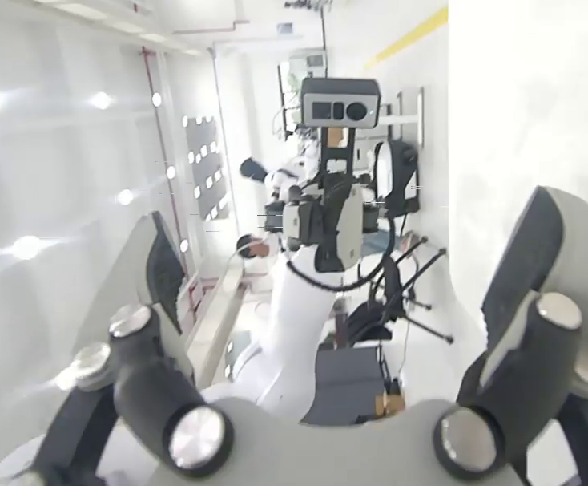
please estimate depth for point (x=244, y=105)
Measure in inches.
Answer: approximately 265.1 in
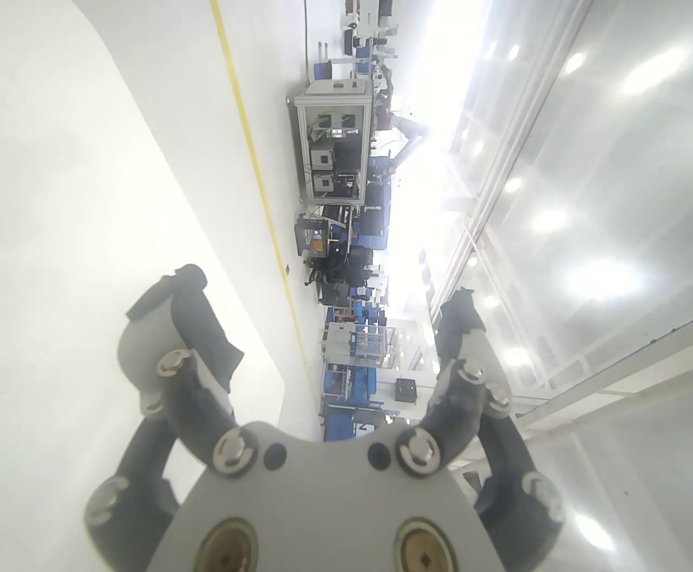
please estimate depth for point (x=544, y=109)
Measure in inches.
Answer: approximately 166.4 in
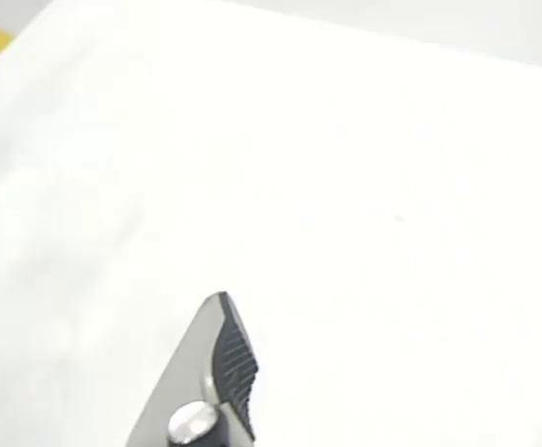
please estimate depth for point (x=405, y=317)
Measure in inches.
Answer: approximately 12.0 in
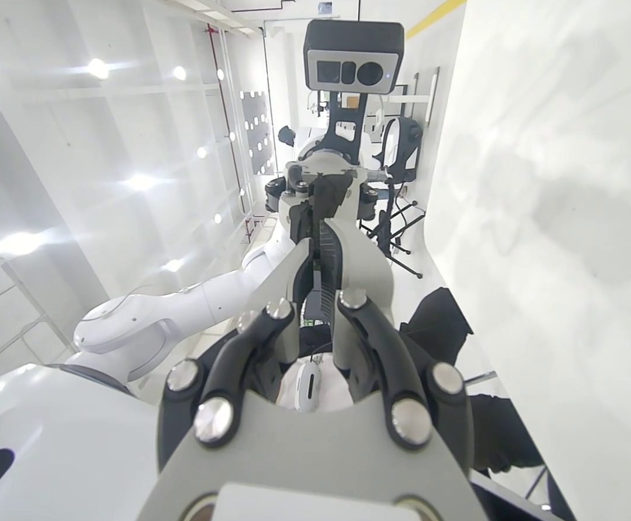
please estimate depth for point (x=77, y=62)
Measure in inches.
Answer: approximately 132.4 in
